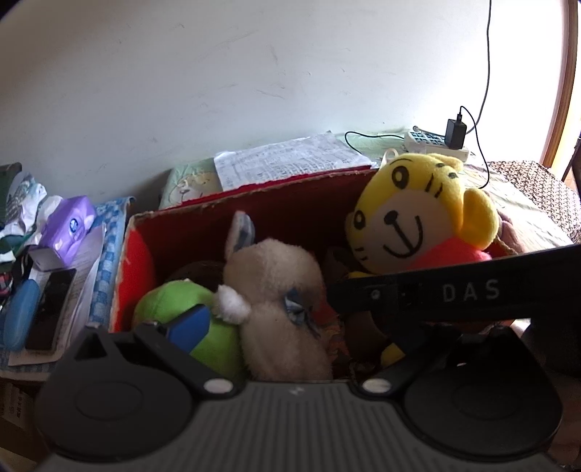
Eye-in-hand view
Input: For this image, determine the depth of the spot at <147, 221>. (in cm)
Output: 21.6 centimeters
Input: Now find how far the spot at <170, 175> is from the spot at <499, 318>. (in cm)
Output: 63.2 centimeters
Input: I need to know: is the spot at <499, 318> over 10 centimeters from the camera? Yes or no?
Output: No
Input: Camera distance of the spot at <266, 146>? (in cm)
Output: 59.6 centimeters
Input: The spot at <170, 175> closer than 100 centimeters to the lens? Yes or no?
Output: Yes
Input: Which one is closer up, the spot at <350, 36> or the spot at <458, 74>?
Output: The spot at <350, 36>
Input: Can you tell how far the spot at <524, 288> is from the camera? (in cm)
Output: 5.7 centimeters
